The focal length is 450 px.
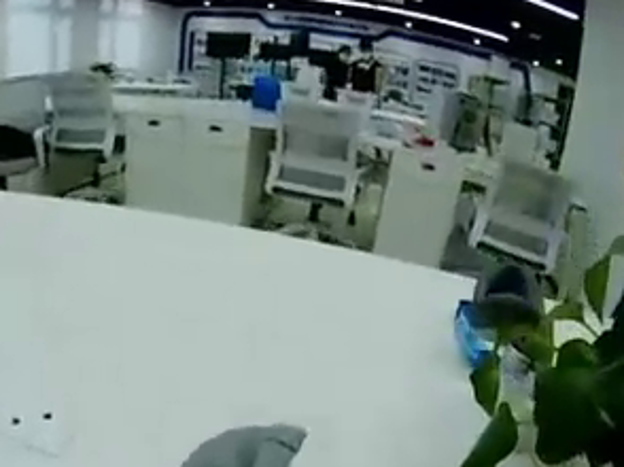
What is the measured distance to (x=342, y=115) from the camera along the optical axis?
249.2 centimetres

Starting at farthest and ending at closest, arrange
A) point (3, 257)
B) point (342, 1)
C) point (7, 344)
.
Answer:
1. point (342, 1)
2. point (3, 257)
3. point (7, 344)

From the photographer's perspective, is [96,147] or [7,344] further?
[96,147]

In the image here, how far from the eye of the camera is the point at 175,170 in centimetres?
261.3

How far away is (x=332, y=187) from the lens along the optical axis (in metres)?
2.491

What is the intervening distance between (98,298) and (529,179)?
2.299 meters

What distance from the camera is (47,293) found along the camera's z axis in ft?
1.806

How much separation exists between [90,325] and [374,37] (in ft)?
20.297

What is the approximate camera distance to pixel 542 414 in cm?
27.4

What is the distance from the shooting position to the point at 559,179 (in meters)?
2.206

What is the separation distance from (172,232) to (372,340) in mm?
434

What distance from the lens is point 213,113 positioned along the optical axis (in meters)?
2.638

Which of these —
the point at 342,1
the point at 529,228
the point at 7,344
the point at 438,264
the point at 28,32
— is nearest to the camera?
the point at 7,344

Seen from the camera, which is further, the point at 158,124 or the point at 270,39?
the point at 270,39

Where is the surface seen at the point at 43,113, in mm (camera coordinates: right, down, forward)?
(-1615, -834, 2403)

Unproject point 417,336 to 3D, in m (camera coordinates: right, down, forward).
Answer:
(0.153, 0.141, 0.623)

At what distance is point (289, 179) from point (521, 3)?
4.480 m

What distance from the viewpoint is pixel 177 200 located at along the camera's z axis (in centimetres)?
266.4

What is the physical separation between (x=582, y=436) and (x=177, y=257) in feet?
2.101

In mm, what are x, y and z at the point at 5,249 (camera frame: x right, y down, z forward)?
(-532, 7, 660)

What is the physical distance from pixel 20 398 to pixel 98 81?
2616 millimetres

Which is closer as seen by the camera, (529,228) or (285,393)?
(285,393)

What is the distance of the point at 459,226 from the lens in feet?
8.793
